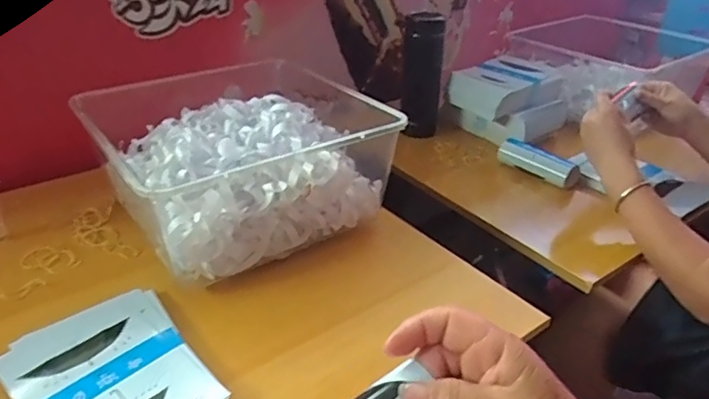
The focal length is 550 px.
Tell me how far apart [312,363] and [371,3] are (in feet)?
2.368

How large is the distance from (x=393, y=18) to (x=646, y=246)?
1.995 ft

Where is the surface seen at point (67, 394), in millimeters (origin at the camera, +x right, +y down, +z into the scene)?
(-234, 159, 446)

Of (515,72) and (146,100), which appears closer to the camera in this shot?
(146,100)

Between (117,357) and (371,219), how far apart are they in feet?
1.031

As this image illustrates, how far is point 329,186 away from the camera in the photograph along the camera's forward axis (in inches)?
23.82

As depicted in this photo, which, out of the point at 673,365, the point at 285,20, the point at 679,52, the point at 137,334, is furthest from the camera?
the point at 679,52

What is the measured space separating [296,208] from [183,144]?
13.3cm

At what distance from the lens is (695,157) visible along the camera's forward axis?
3.016 ft

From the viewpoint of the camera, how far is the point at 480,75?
98.0cm

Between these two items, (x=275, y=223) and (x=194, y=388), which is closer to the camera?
(x=194, y=388)

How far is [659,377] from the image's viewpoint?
2.244 feet

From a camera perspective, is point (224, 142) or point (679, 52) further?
point (679, 52)

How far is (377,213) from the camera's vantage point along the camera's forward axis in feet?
2.201

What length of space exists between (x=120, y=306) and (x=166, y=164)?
0.149 m

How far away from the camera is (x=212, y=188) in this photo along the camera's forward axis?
21.36 inches

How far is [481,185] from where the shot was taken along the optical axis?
36.33 inches

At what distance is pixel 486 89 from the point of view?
0.954 meters

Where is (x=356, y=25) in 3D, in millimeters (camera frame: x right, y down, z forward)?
(5, -319, 1002)

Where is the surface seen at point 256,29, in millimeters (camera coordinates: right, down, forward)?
(-159, -276, 889)

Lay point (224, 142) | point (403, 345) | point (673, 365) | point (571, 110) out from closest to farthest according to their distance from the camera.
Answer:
1. point (403, 345)
2. point (224, 142)
3. point (673, 365)
4. point (571, 110)

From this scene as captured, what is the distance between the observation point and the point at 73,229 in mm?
665

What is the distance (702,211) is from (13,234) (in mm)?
1026
